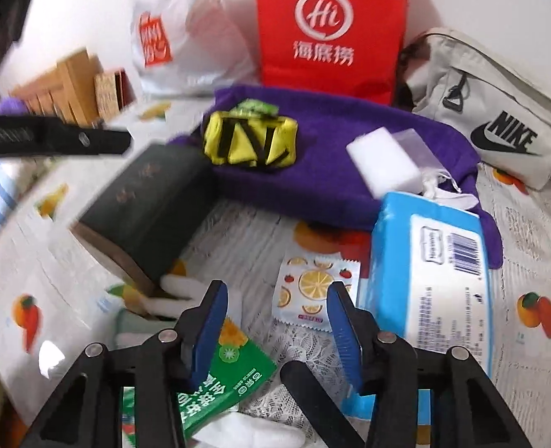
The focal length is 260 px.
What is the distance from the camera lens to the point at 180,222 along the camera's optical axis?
20.0cm

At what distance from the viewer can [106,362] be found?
0.201ft

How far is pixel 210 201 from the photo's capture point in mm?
237

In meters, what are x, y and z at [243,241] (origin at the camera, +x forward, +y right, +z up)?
(0.227, -0.029, -0.015)

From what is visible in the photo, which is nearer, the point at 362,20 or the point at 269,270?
the point at 269,270

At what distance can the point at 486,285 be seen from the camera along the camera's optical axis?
12.6 cm

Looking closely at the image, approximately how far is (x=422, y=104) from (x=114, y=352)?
0.459 meters

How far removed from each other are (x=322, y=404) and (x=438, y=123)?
37.0 cm

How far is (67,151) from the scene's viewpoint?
104mm

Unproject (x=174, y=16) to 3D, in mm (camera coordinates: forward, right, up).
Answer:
(276, -157, 318)

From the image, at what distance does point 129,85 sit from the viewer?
2.172 ft

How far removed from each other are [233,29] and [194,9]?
0.089 meters

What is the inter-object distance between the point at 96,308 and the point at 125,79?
79.3cm

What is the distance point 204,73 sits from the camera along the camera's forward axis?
0.373 metres

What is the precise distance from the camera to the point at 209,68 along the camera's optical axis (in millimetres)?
367

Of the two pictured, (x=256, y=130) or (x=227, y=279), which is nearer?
(x=227, y=279)

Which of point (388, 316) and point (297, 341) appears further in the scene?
point (297, 341)
